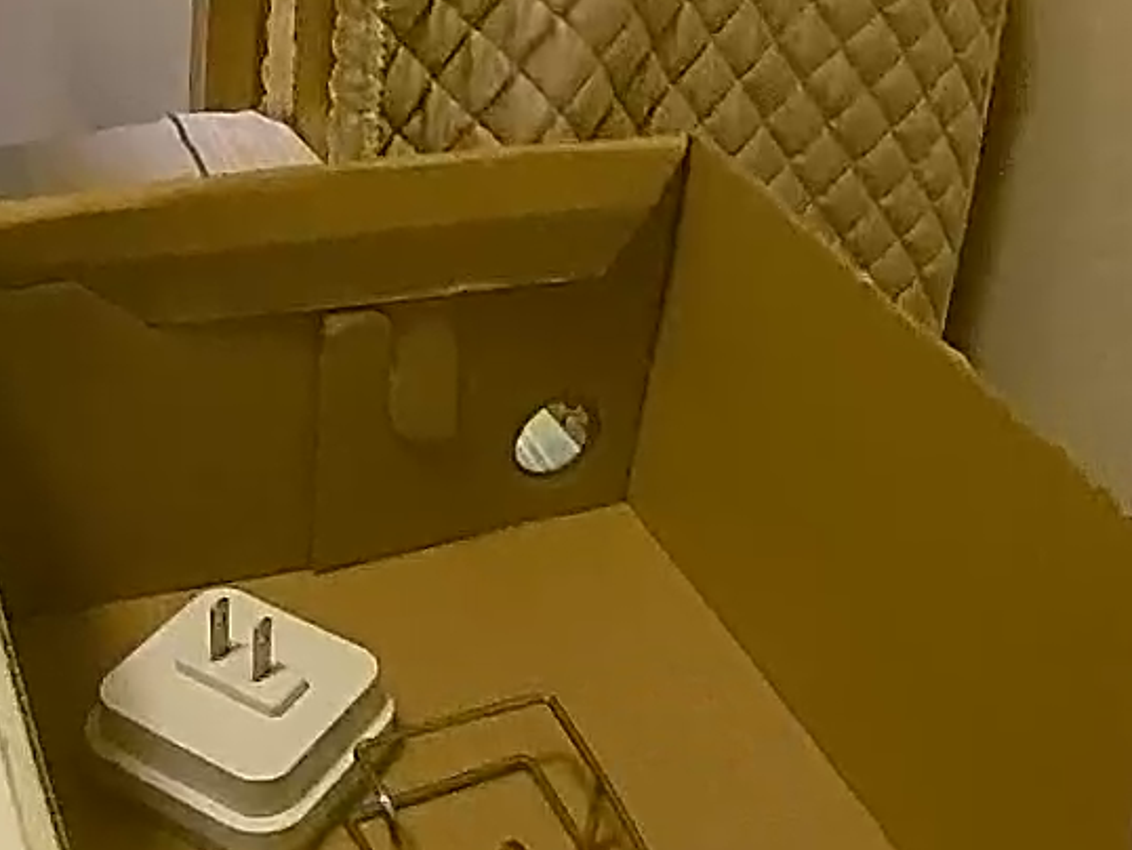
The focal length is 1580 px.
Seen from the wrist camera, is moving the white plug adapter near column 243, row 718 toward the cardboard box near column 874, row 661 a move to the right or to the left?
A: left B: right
B
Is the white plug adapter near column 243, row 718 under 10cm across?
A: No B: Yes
B
